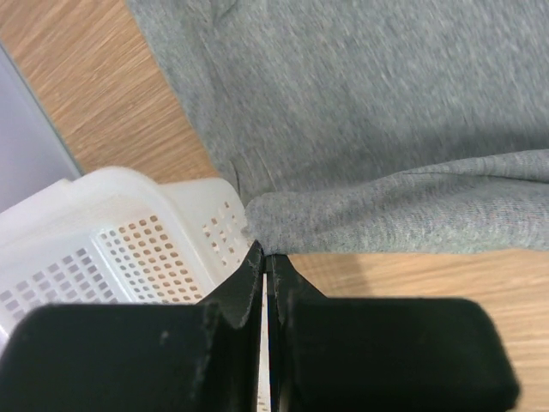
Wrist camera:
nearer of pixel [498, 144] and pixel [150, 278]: Pixel [498, 144]
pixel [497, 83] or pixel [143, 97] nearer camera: Pixel [497, 83]
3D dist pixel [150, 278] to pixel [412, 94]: 289 mm
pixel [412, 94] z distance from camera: 192 mm
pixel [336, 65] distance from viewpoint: 201 mm
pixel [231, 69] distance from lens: 225 mm
